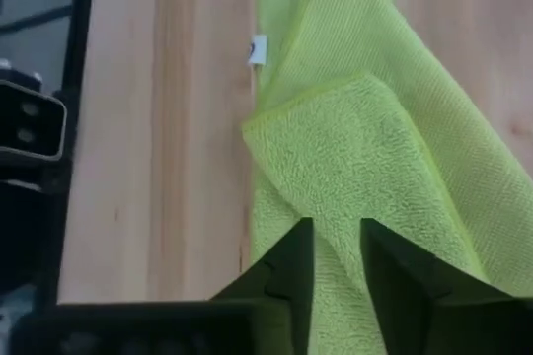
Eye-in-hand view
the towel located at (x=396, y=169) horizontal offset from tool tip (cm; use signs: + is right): 3.3
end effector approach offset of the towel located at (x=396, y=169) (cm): 6.7
